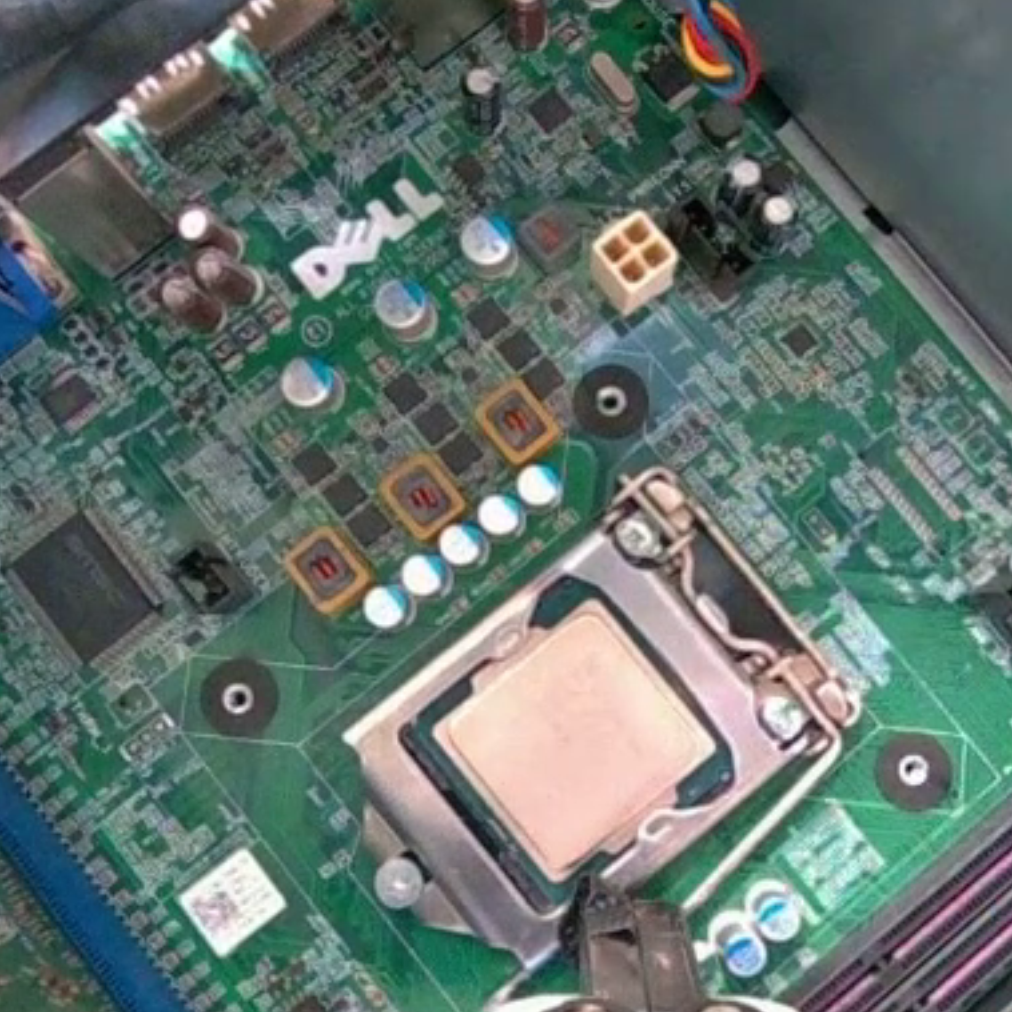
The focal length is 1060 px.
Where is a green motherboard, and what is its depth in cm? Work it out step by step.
Pixel: (879, 487)
Edges: (82, 864), (851, 219)
Apparent size = sqrt((851 - 82)^2 + (864 - 219)^2) = 1004 px
Real size: about 16.3 cm
Distance from the camera = focal length * real size / apparent size = 1060 * 16.3 / 1004 = 17.2 cm
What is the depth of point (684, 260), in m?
0.174
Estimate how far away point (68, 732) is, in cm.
16.6
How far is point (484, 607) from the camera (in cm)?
16.7
